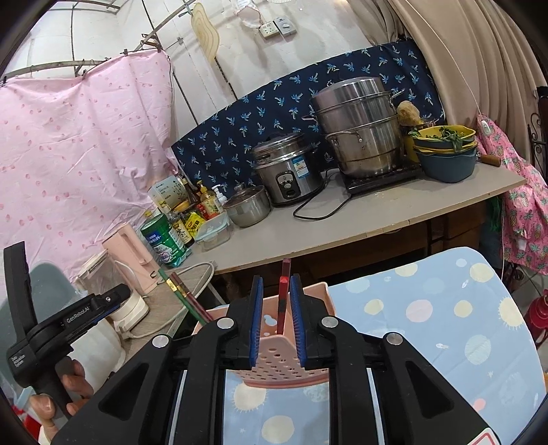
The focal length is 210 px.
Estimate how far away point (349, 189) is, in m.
0.653
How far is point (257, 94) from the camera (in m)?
0.861
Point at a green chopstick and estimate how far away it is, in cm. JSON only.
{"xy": [170, 283], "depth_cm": 27.0}
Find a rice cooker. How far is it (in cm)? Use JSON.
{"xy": [286, 166], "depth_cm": 74.9}
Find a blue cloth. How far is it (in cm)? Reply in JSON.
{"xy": [214, 153], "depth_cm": 107.8}
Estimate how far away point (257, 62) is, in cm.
86.4
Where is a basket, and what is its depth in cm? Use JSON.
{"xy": [278, 368], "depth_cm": 23.6}
